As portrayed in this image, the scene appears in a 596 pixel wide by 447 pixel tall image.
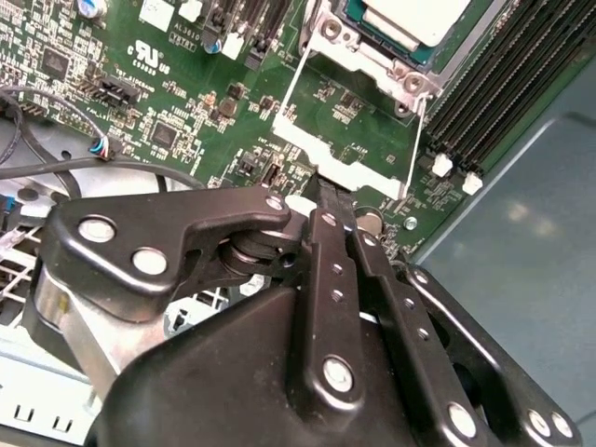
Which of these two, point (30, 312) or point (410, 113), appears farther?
point (410, 113)

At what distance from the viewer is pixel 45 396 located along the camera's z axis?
0.178m

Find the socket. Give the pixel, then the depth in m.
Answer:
(372, 60), 0.168 m

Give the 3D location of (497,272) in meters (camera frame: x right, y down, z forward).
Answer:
(0.094, 0.024, 0.171)

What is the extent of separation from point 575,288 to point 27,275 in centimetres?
24.7

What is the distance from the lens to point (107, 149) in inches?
7.09

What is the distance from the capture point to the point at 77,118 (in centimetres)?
19.0

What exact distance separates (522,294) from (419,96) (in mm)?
101

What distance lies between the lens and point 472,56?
172mm

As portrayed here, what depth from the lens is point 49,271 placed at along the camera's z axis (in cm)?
6.8

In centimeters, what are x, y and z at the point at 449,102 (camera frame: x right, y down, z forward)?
(7.6, -5.9, 18.2)

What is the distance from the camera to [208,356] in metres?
0.061

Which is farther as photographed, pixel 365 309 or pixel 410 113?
pixel 410 113

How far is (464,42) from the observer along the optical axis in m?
0.169

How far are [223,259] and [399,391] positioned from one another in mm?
60

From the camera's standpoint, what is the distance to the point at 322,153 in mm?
198

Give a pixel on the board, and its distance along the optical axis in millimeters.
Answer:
(186,103), 186 millimeters

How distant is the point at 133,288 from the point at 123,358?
1.2 cm

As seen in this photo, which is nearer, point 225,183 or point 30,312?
point 30,312
